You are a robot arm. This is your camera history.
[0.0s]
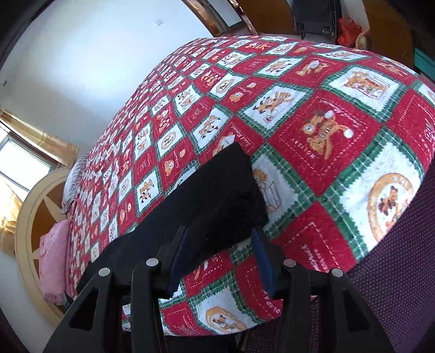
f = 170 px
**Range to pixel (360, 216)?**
83 mm

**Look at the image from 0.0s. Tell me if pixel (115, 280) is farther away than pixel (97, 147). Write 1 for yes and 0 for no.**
0

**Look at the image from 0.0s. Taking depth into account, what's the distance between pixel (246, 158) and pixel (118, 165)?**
535 mm

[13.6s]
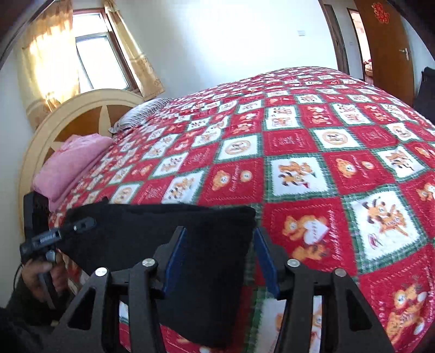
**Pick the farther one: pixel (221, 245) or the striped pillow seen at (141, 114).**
The striped pillow seen at (141, 114)

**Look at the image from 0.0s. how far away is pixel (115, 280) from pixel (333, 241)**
133 mm

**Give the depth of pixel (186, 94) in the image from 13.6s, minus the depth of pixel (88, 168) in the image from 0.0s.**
1221 mm

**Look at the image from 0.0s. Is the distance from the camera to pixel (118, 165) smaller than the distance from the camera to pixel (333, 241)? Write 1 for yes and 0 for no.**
0

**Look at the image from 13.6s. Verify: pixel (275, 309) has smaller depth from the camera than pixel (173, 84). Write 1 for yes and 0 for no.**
1

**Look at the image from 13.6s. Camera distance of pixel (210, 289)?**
123 mm

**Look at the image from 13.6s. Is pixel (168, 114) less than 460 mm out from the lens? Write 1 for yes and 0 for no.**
0

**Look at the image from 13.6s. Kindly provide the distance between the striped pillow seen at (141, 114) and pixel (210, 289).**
1406 mm

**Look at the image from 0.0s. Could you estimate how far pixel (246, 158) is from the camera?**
187 mm

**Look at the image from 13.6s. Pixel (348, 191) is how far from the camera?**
155 mm

